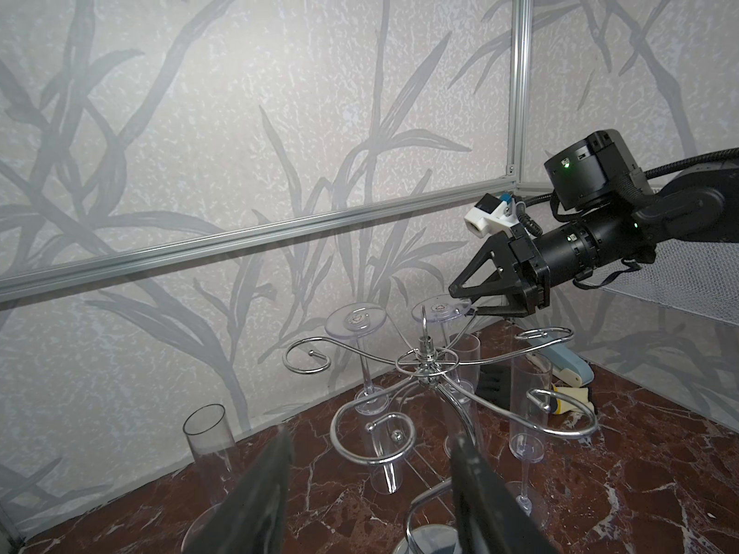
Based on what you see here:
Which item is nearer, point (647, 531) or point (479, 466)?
point (479, 466)

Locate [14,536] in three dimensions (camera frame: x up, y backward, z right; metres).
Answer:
(-0.409, -0.525, -0.599)

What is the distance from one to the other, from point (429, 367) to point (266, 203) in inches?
18.41

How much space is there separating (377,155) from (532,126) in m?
0.443

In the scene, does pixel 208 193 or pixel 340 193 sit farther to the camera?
pixel 340 193

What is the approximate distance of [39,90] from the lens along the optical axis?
429mm

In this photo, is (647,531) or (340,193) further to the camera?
(340,193)

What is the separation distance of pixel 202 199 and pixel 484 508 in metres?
0.610

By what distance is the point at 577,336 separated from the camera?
840 millimetres

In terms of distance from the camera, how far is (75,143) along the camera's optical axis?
0.459m

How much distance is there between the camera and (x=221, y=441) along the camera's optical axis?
36.8 cm

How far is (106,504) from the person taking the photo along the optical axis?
55.8 centimetres

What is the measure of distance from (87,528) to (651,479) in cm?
91.7

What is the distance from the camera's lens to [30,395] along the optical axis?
19.82 inches

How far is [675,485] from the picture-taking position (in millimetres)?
472

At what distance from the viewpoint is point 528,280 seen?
33.6cm

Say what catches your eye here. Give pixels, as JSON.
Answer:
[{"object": "wine glass", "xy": [441, 307]}]

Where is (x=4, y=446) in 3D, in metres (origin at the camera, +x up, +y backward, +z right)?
(-0.256, -0.503, -0.591)
